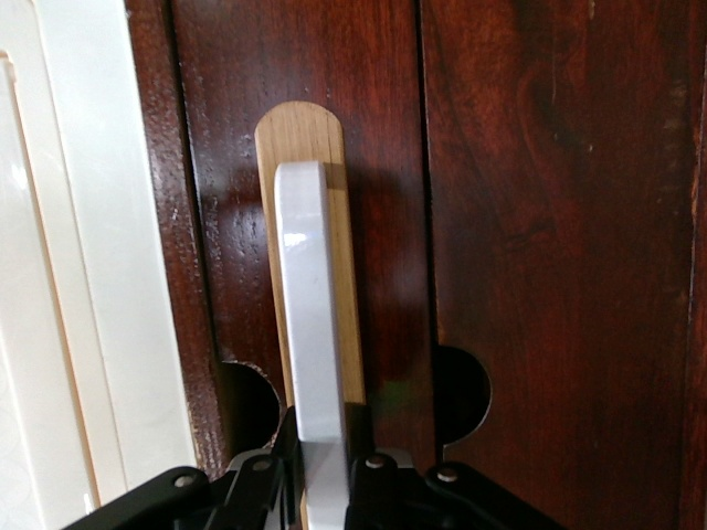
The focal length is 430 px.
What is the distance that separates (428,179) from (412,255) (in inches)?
1.07

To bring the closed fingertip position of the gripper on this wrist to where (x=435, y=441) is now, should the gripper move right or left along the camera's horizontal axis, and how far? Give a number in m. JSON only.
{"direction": "right", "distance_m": 0.043}

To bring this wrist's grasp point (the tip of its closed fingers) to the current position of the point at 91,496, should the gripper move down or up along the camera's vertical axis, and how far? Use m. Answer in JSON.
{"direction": "down", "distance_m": 0.036}

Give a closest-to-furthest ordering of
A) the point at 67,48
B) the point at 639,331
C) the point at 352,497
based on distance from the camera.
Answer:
1. the point at 352,497
2. the point at 67,48
3. the point at 639,331

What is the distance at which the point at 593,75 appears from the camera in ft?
0.47

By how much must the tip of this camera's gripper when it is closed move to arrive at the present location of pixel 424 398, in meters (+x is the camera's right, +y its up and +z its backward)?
(0.038, 0.004, -0.001)

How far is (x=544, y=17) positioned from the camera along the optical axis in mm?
139

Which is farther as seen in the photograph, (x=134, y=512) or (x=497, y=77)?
(x=497, y=77)

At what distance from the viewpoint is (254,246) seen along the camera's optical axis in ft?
0.49

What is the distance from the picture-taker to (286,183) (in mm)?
119

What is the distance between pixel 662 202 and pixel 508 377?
0.08 m

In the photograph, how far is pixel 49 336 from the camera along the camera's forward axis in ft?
0.51

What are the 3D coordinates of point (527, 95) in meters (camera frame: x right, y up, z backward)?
(0.057, 0.059, -0.143)

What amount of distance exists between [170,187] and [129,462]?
0.354ft

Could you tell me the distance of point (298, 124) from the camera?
5.49 inches

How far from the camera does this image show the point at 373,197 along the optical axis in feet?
0.49

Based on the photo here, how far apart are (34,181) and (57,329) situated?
5.2 cm

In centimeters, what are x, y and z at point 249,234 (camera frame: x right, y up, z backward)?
(-3.8, 1.3, -15.0)

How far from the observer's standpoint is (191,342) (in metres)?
0.16

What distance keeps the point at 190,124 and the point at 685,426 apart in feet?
0.72

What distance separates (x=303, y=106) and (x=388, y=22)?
38 mm

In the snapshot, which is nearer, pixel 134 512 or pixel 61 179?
pixel 134 512

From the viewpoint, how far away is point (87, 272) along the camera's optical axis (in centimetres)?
15.0

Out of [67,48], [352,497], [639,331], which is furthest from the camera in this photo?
[639,331]

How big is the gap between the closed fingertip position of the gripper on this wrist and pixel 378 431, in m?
0.02

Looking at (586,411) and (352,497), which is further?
(586,411)

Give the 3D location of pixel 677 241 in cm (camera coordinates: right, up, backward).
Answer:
(11.7, 1.1, -15.5)
